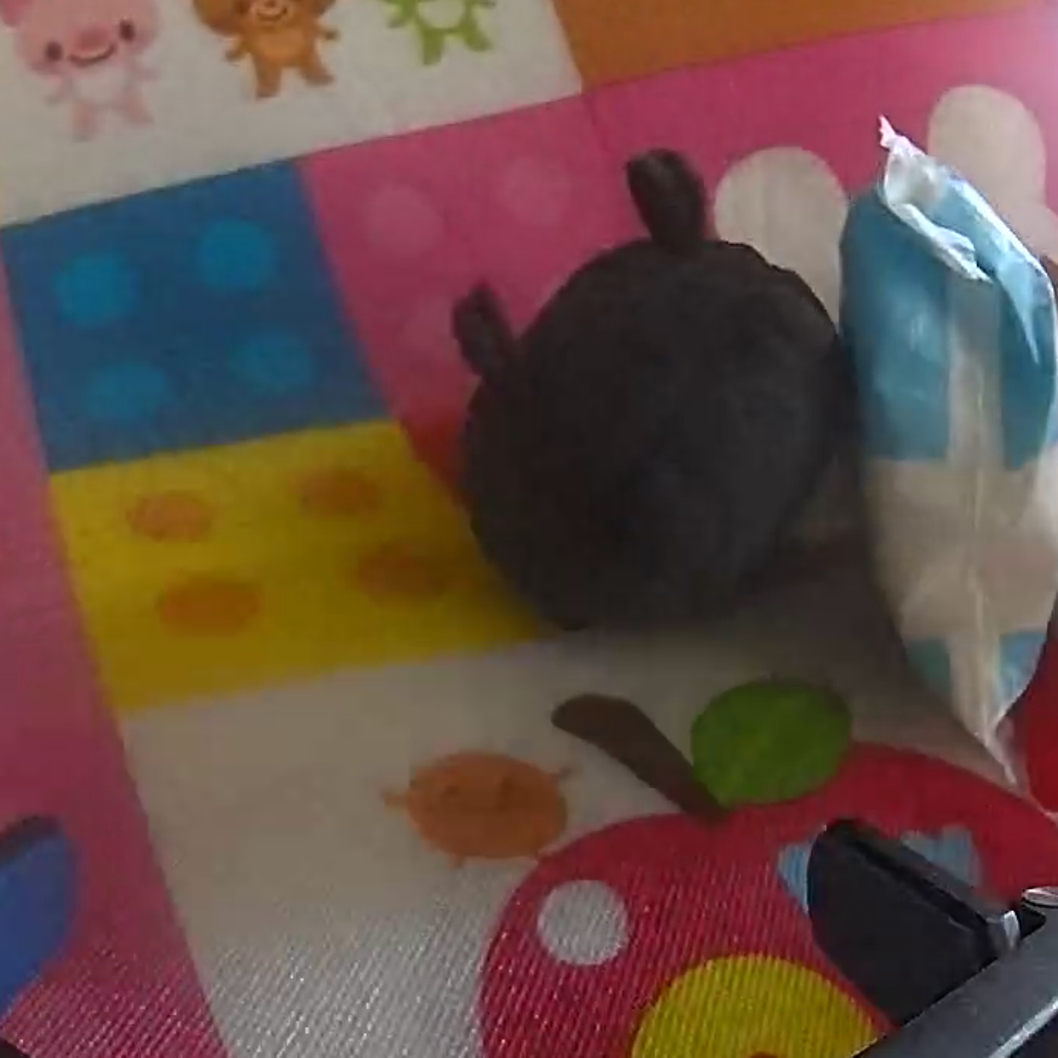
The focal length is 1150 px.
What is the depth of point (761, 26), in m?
0.354
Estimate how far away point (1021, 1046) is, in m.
0.069
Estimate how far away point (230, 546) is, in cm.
26.0
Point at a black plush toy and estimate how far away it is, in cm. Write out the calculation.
Position in the image: (650, 440)
Endpoints: (489, 557), (781, 268)
Size in pixels = √((781 − 489)² + (557 − 268)²) = 411 px
Actual size ≈ 8.4 cm
Depth = focal length × actual size ÷ size in pixels = 1150 × 8.4 ÷ 411 = 23.5 cm
